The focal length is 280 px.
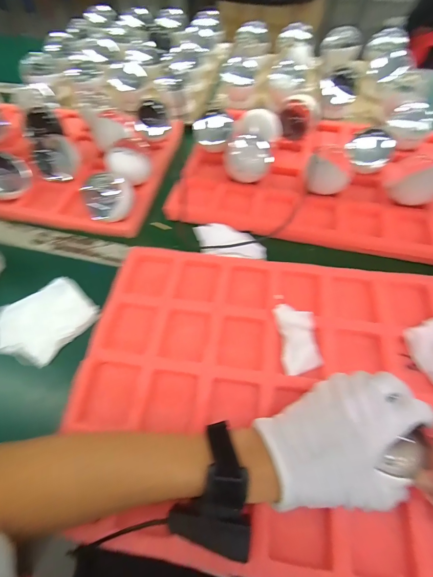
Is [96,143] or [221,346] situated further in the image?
[96,143]

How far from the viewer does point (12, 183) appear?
48.8 centimetres

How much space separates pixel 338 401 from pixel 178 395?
0.166 m

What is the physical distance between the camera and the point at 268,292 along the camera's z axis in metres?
0.378

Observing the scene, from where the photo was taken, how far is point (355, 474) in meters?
0.225

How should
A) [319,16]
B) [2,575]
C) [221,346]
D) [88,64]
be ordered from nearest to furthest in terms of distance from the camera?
[2,575] → [221,346] → [88,64] → [319,16]

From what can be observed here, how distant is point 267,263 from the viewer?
0.410 metres

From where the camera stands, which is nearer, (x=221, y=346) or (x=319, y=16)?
(x=221, y=346)

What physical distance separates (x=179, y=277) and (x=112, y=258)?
0.395 ft

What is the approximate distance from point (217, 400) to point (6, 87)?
32.37 inches

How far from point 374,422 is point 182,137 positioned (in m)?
0.630

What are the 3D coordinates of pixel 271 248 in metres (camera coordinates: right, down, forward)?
(0.089, -0.064, 0.458)

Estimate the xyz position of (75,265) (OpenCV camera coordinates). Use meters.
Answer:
(-0.255, -0.041, 0.516)

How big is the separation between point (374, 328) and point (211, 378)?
20.7 cm

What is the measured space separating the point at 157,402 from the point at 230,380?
8.5cm

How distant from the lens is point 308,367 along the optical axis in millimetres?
333

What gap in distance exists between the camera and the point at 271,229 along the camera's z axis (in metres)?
0.453

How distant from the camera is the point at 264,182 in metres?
0.508

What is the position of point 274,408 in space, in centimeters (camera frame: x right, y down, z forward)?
(6.2, 12.8, 30.3)

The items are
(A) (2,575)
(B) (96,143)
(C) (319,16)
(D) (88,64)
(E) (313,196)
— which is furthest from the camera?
(C) (319,16)

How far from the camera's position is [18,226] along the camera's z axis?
0.486 metres

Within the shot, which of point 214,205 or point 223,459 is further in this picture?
point 214,205

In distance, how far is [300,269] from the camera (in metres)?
0.396
